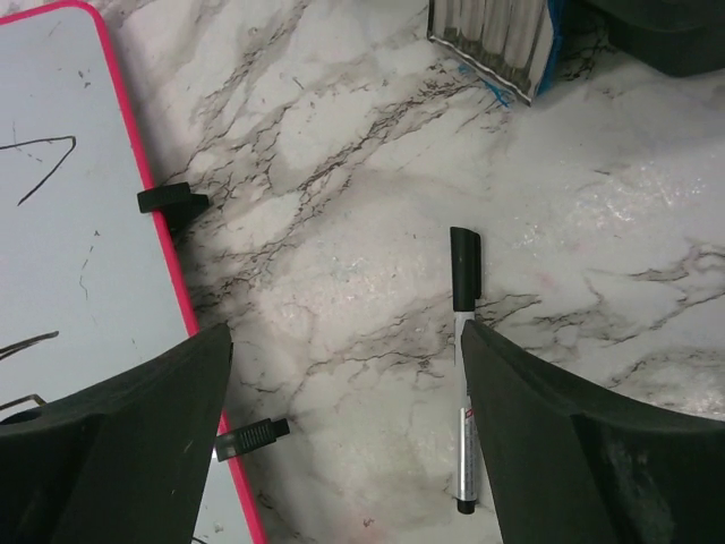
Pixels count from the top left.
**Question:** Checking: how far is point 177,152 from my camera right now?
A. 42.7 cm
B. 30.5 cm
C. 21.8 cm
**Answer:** B

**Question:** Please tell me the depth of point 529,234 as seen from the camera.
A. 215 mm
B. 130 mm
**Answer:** A

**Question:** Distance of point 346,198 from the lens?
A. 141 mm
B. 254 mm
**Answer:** B

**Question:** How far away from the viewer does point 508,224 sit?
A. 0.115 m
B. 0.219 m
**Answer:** B

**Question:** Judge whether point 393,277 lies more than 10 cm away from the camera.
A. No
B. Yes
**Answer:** B

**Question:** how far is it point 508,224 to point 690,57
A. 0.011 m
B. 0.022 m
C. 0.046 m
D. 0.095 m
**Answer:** D

